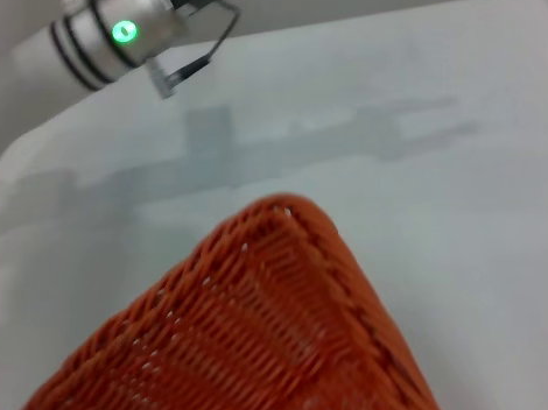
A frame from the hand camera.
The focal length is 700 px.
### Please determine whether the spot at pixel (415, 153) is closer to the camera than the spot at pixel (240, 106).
yes

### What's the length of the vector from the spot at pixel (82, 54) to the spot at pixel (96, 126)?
It comes to 22.4 centimeters.

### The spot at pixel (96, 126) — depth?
It's 73.2 centimeters away.

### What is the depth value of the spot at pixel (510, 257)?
I'd say 48.6 centimeters.

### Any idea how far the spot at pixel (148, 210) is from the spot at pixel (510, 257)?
Straight line: 29.8 centimeters.

